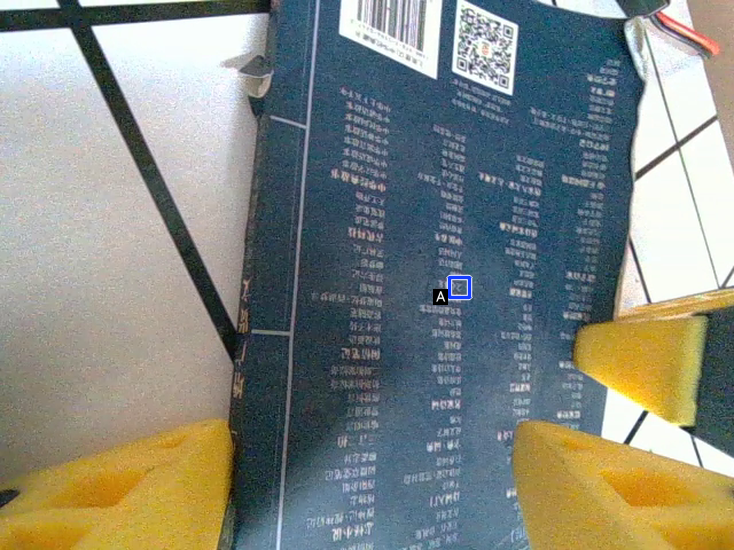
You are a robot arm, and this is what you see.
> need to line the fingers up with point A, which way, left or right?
right
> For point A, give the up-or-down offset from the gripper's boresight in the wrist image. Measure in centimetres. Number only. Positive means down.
-1.0
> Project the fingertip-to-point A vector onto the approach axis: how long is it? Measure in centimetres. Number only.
5.1
